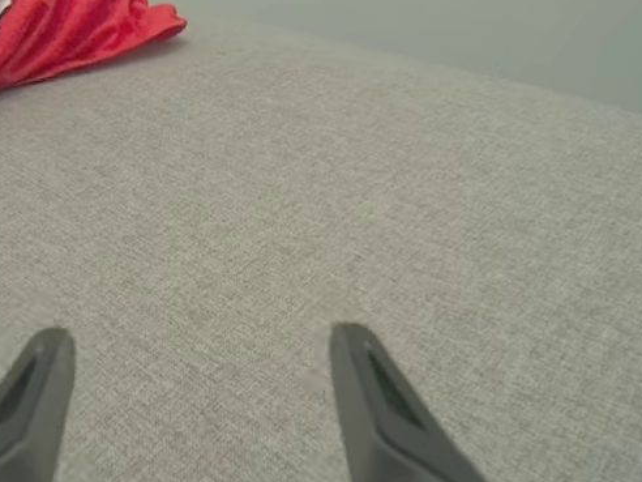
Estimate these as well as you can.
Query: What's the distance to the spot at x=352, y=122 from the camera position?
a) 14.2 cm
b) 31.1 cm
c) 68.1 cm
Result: b
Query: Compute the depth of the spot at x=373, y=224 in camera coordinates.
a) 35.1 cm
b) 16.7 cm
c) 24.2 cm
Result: c
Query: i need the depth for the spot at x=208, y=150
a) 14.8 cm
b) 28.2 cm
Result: b
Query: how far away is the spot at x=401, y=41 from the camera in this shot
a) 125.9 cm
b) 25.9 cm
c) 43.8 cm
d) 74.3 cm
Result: d
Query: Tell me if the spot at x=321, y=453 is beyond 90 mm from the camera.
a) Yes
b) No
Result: a
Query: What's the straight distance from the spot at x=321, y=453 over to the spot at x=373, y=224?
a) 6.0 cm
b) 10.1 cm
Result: b
